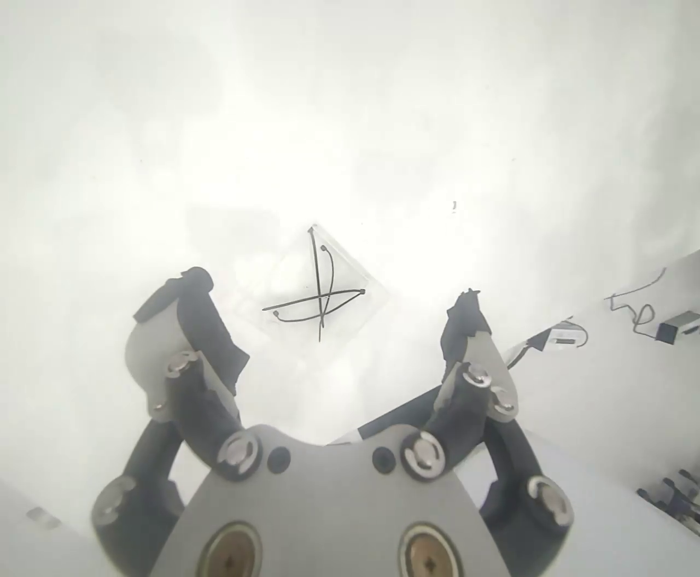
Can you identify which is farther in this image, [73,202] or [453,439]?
[73,202]

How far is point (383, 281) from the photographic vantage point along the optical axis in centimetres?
25.5

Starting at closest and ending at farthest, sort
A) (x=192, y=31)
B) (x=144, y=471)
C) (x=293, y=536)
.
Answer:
1. (x=293, y=536)
2. (x=144, y=471)
3. (x=192, y=31)

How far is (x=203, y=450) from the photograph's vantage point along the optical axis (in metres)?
0.064

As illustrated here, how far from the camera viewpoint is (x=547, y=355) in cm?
138.1

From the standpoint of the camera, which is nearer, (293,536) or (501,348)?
(293,536)

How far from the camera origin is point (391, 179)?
227mm

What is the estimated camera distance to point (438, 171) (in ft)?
0.771

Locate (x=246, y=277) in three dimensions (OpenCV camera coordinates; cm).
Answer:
(-8.2, -0.9, 22.1)

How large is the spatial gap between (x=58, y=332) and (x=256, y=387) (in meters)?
0.167

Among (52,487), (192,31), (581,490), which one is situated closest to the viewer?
(192,31)

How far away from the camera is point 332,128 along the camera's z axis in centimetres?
20.3

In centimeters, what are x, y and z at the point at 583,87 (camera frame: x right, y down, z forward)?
(24.7, -19.9, 24.4)

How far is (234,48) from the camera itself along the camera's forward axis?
175 mm

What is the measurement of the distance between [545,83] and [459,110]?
0.310 feet

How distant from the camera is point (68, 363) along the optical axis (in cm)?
20.5

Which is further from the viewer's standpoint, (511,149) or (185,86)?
(511,149)

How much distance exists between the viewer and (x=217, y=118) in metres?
0.184

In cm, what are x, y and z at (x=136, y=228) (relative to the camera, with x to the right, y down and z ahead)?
(-15.6, -4.6, 19.1)

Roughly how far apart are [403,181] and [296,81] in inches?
4.67

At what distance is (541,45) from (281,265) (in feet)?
1.021

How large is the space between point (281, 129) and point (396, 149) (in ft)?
0.330

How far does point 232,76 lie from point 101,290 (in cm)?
19.5
